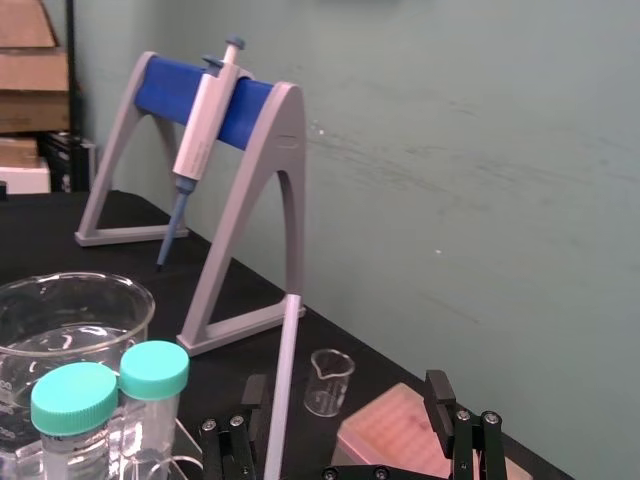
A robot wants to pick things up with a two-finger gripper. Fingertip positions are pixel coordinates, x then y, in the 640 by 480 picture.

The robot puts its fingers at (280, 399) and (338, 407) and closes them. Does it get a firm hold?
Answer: No

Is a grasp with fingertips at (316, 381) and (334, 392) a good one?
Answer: No

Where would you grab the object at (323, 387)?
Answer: [[294, 377], [357, 396]]

